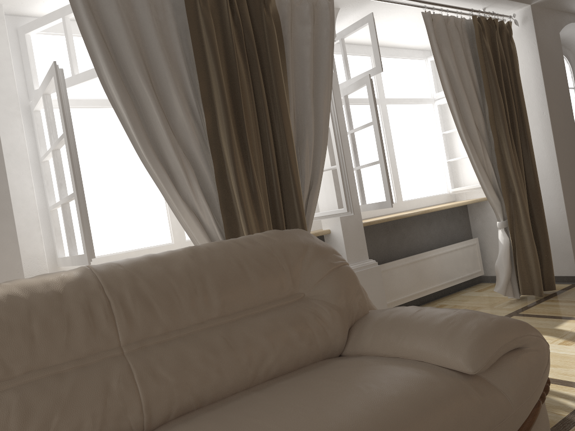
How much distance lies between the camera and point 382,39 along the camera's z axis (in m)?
4.29

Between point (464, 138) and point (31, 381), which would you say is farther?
point (464, 138)

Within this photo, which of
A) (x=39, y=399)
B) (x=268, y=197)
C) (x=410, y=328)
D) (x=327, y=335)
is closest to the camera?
(x=39, y=399)

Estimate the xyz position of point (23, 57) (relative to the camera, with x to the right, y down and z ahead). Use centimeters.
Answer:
(-146, -87, 275)

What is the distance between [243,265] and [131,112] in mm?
1007

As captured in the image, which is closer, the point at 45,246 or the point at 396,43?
the point at 45,246

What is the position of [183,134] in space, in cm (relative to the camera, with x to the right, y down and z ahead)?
(-50, -39, 238)

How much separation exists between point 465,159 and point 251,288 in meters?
3.68

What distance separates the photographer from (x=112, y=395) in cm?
124

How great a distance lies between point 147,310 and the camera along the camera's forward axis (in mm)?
1419

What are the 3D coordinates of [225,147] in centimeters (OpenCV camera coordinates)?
(-29, -32, 236)

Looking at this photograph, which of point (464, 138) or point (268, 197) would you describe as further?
point (464, 138)

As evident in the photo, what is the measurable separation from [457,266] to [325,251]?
2.94 metres

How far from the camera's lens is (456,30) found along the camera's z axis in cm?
370

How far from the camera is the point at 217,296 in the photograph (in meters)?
1.54

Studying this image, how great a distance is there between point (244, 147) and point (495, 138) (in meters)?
2.23

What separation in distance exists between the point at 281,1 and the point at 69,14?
1.13 m

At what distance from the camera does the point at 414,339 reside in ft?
4.86

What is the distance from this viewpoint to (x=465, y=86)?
3.75 meters

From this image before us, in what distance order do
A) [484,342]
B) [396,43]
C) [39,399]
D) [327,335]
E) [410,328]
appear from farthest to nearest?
[396,43] → [327,335] → [410,328] → [484,342] → [39,399]

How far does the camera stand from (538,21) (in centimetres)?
410

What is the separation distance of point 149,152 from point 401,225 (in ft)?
8.39

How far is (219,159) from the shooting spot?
2.39m
